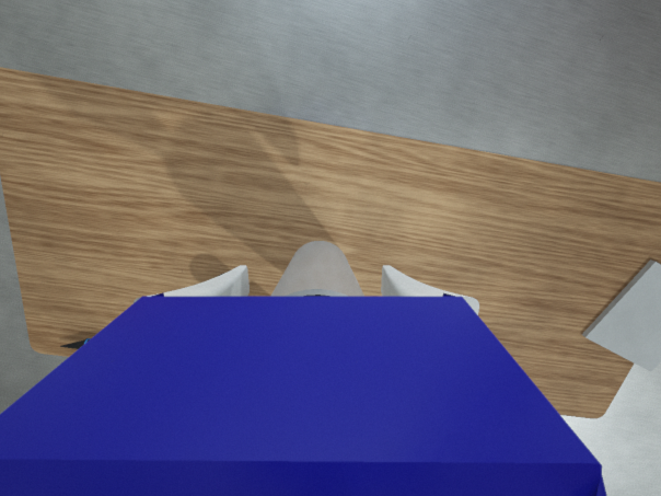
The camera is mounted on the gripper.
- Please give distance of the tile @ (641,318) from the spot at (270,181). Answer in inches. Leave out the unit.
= 13.6
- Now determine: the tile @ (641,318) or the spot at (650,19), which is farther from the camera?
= tile @ (641,318)
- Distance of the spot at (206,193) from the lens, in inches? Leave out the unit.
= 9.5
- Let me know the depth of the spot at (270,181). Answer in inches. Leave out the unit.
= 9.4
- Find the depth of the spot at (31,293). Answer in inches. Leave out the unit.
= 10.4
